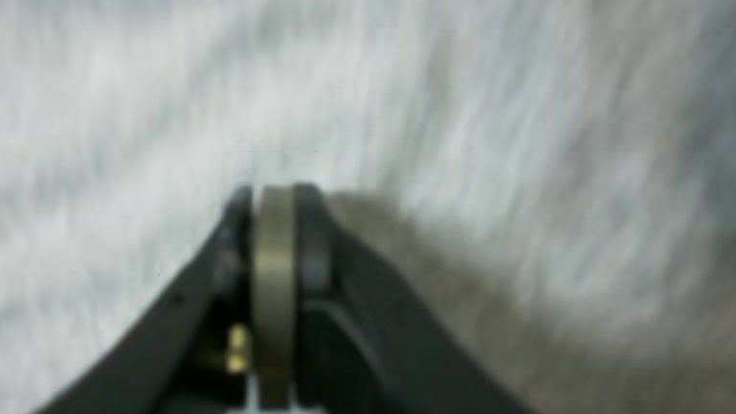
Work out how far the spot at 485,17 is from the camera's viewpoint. 0.137 metres
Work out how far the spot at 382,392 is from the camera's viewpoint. 0.069 metres
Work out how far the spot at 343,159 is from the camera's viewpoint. 0.140 metres
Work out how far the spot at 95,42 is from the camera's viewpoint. 0.146 metres
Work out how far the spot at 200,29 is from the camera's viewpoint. 0.143 metres
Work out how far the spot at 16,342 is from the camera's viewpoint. 0.149 metres
